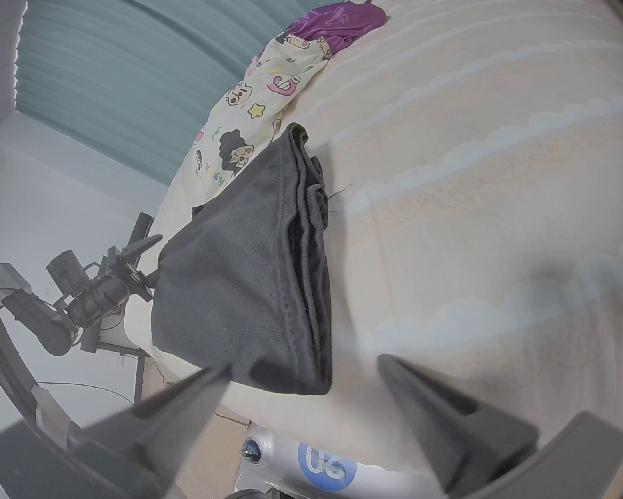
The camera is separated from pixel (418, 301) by 7.8 cm.
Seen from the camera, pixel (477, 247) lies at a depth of 7.0 cm.
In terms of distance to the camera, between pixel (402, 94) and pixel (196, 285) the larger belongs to pixel (196, 285).
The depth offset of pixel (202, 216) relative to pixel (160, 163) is -161.6 cm.
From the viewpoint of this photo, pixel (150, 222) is 191.2 cm away.
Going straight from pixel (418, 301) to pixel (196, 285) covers 18.1 cm.
